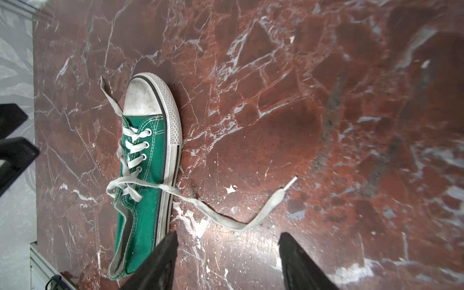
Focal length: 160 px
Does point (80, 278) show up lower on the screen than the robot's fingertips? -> yes
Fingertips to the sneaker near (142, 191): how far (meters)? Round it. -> 0.17
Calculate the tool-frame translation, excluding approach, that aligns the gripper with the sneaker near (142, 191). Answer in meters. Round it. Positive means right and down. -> -0.11, 0.07
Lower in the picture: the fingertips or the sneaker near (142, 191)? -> the fingertips
